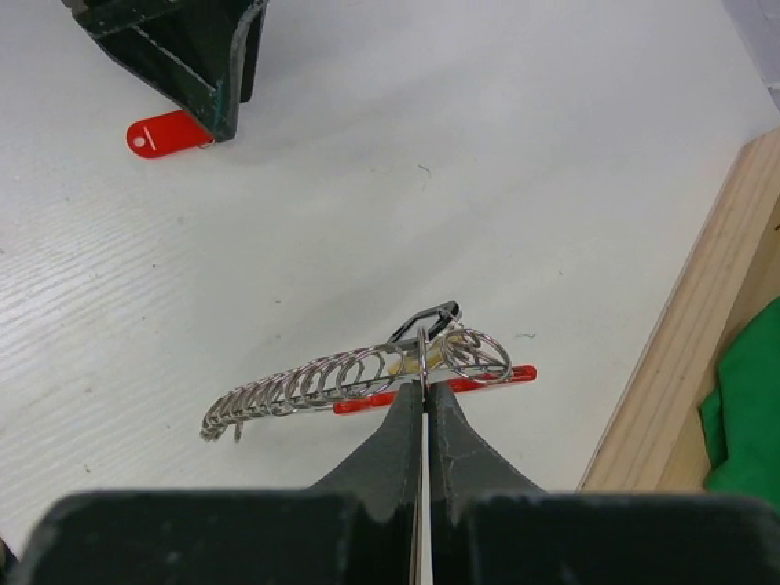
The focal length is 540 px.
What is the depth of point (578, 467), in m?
0.383
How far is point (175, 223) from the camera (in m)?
0.299
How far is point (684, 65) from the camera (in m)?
0.485
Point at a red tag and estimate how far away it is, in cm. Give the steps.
Position in the image: (167, 134)
Edges: (163, 114), (172, 151)
Size in pixels = sqrt((172 - 163)^2 + (151 - 114)^2) = 38 px
Real size: about 2.2 cm
Distance = focal length * real size / size in pixels = 540 * 2.2 / 38 = 31.3 cm
